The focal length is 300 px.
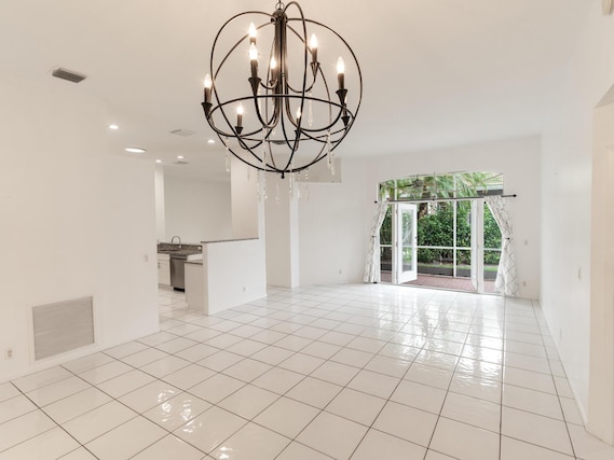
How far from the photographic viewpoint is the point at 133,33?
250 centimetres

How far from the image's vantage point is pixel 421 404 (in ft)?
8.40

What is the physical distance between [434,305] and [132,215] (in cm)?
515

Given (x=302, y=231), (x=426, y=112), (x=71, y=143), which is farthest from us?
(x=302, y=231)

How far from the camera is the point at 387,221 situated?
7533mm

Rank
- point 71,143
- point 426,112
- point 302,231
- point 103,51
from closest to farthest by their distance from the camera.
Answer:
point 103,51
point 71,143
point 426,112
point 302,231

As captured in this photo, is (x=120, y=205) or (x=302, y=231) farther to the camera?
(x=302, y=231)

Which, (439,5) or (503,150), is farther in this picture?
(503,150)

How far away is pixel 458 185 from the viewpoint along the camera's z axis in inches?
260

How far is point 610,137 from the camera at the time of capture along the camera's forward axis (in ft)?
6.65

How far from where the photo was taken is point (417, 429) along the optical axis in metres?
2.25

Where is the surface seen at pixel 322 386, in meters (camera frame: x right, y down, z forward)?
(0.15, 1.48, 2.87)

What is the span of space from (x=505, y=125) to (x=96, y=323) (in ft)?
21.6

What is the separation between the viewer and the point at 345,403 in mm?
2594

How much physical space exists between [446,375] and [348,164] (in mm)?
5306

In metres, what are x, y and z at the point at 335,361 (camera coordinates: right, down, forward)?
(0.32, 1.47, 3.38)

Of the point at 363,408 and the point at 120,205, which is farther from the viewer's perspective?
the point at 120,205

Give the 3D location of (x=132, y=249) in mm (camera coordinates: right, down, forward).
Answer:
(-2296, 257, 4044)

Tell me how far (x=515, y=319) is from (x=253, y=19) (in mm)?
5295

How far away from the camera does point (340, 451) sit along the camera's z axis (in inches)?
80.5

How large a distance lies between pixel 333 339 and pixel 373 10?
354 centimetres

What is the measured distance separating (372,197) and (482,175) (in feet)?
7.85

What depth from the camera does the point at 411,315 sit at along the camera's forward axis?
502 centimetres
